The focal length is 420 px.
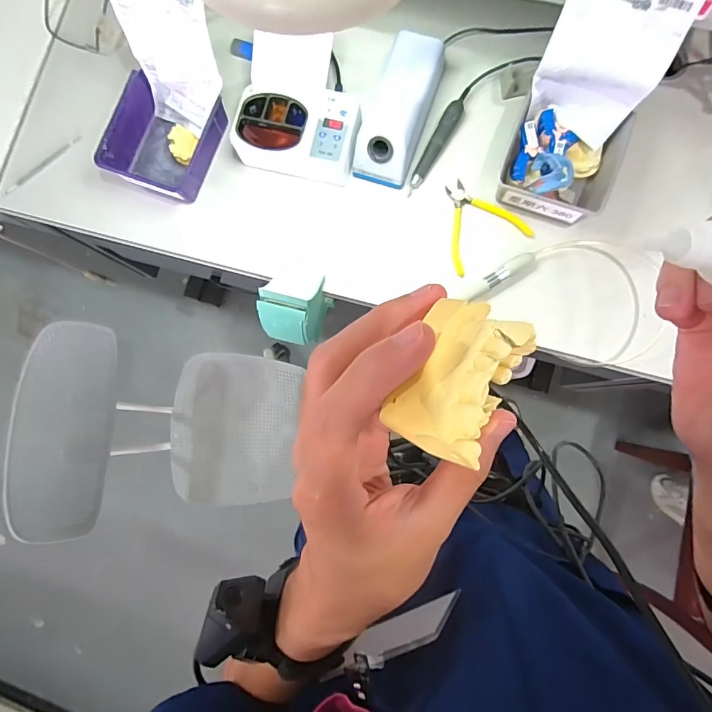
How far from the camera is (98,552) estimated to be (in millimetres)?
1555

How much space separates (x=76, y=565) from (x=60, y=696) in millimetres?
449

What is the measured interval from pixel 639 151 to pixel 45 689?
229.5 centimetres

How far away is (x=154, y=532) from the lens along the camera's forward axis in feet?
5.489

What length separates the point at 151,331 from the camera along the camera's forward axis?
59.89 inches

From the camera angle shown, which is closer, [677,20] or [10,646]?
[677,20]

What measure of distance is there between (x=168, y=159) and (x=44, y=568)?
1.594 m

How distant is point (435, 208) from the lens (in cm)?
66.5

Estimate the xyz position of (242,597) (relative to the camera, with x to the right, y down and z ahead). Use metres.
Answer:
(-0.070, 0.149, 0.258)

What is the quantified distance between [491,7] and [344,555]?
0.735 meters

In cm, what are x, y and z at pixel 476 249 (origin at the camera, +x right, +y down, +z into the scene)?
(19.0, -16.8, 65.6)

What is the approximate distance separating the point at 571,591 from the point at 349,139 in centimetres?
62.8

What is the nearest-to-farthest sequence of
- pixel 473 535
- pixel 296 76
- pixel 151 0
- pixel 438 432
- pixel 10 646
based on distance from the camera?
1. pixel 438 432
2. pixel 473 535
3. pixel 151 0
4. pixel 296 76
5. pixel 10 646

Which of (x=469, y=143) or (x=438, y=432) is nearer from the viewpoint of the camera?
(x=438, y=432)

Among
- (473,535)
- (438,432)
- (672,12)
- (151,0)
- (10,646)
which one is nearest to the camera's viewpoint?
(438,432)

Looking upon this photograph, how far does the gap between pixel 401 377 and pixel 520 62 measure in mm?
750

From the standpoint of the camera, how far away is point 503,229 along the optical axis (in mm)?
659

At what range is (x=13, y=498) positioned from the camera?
677 millimetres

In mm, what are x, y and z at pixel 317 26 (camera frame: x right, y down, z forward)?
(-28, -238, 300)

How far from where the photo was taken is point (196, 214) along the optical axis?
69.6cm

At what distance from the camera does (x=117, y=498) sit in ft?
5.215

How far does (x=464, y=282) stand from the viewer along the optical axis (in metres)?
0.648

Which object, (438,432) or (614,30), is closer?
(438,432)
